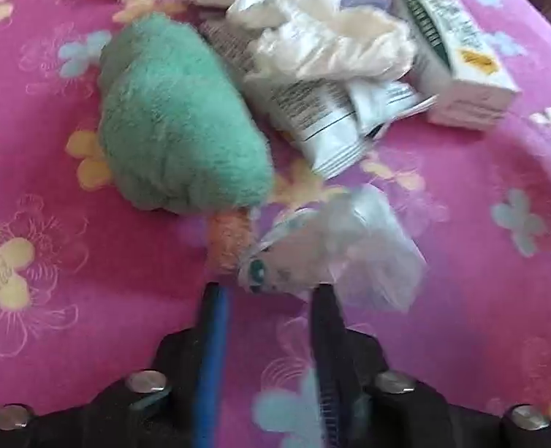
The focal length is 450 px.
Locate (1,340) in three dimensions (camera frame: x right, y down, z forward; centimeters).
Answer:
(-9.7, 4.3, 13.5)

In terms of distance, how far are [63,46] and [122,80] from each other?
0.103 m

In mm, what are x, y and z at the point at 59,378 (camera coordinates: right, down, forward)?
(-73, 54, 135)

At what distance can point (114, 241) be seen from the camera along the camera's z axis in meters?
0.166

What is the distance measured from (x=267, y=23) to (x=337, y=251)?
0.419 ft

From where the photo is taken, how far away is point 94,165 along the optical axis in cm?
18.3

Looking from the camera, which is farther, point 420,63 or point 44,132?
point 420,63

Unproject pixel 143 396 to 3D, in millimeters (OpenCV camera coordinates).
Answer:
(-23, 31, 74)

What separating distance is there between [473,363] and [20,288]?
180mm

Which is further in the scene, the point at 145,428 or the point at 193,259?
the point at 193,259

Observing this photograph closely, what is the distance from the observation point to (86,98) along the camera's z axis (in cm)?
20.3

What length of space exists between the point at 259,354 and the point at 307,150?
0.087 m

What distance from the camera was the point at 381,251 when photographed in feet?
0.430

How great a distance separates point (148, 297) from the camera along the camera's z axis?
158 millimetres

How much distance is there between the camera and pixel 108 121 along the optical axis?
146 millimetres

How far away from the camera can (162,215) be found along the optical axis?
0.177m

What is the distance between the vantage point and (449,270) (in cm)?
19.0

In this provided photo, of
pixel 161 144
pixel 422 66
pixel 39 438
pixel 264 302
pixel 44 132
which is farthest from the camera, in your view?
pixel 422 66

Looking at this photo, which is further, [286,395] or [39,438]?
[286,395]

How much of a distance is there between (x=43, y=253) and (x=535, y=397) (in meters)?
0.212

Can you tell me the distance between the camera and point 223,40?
0.736 feet

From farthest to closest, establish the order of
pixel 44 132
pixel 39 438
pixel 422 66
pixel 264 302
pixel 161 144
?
pixel 422 66
pixel 44 132
pixel 264 302
pixel 161 144
pixel 39 438
